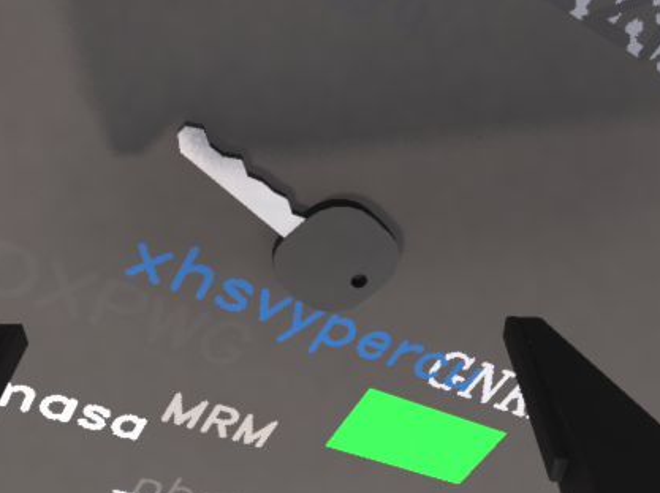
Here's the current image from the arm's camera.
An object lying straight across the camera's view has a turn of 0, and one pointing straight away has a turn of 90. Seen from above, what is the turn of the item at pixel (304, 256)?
48 deg
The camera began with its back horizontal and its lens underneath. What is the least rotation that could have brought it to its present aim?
34 deg
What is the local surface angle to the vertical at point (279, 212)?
89 deg
